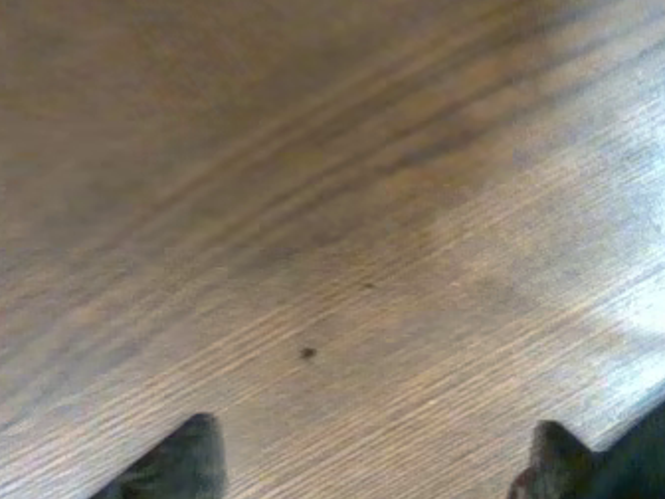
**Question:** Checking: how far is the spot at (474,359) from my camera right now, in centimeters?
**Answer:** Close to 21.5 cm.

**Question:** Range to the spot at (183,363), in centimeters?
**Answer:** 20.5 cm.

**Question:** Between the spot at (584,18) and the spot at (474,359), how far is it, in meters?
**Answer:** 0.116 m or so.

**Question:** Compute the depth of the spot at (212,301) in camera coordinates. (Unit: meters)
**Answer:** Close to 0.202 m.

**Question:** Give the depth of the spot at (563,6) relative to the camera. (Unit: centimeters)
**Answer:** 19.3 cm or so.

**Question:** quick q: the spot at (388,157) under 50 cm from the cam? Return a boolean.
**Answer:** true

